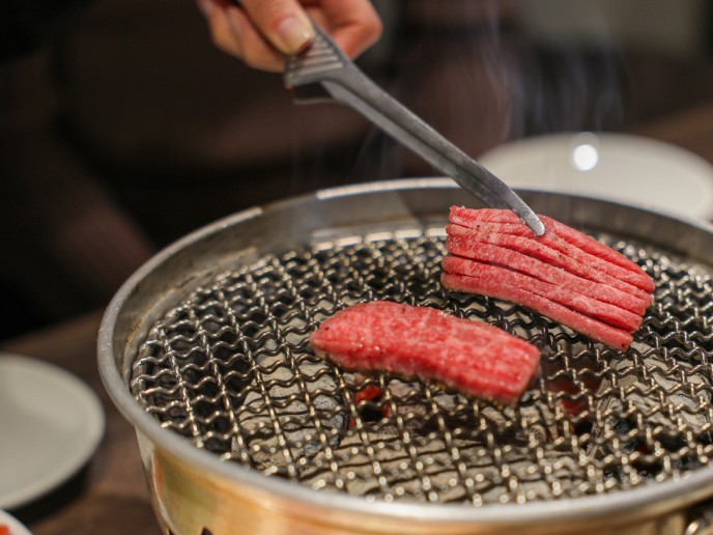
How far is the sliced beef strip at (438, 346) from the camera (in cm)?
55.1
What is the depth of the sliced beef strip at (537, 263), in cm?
58.4
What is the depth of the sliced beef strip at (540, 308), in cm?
57.8
